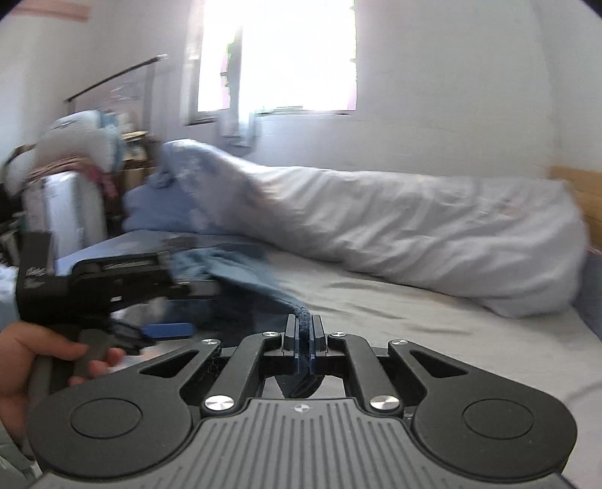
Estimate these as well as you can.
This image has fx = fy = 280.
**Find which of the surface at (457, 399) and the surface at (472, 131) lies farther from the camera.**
The surface at (472, 131)

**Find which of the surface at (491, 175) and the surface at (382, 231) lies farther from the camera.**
The surface at (491, 175)

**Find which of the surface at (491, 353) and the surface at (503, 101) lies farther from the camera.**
The surface at (503, 101)

